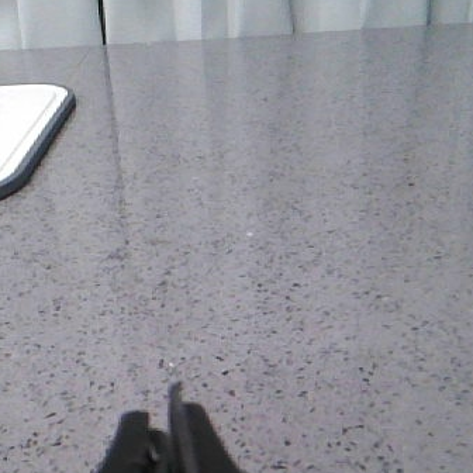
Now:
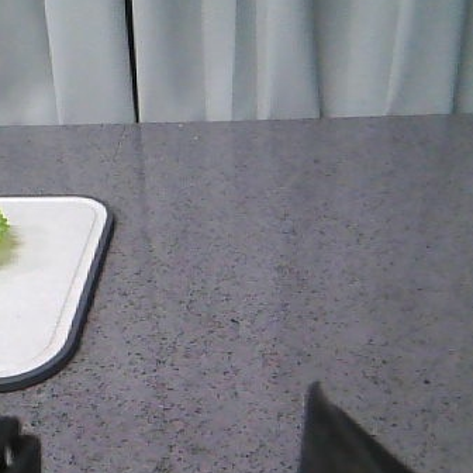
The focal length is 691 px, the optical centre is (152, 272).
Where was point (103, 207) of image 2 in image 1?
[63, 89]
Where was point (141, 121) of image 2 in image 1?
[108, 43]
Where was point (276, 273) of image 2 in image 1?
[247, 126]
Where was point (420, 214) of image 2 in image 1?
[398, 84]
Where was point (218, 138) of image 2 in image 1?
[188, 50]
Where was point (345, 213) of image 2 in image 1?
[320, 87]
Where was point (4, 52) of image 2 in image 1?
out of view
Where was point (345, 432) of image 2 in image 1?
on the gripper
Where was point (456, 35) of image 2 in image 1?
out of view
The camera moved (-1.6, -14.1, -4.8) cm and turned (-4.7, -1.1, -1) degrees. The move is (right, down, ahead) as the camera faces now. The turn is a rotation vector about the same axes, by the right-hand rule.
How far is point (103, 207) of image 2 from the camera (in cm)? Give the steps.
In image 1: (63, 89)
Lens distortion: small
Without the rotation = (63, 89) rotated by (4.7, 1.1, 1) degrees = (78, 26)
Disparity in y = 26 − 207 = -181 px
Pixels from centre = 26 − 272 = -246 px
Depth = (focal length × move down − pixels from centre × move ahead) / disparity = (691 × (-14.1) − (-246) × (-4.8)) / (-181) = (-9743.1 − 1180.8) / (-181) = -10923.9 / (-181) = 60.4 cm
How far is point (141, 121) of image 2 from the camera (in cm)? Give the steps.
In image 1: (108, 43)
Lens distortion: small
Without the rotation = (108, 43) rotated by (4.7, 1.1, 1) degrees = (125, -22)
Disparity in y = -22 − 121 = -143 px
Pixels from centre = -22 − 272 = -294 px
Depth = (focal length × move down − pixels from centre × move ahead) / disparity = (691 × (-14.1) − (-294) × (-4.8)) / (-143) = (-9743.1 − 1411.2) / (-143) = -11154.3 / (-143) = 78.0 cm
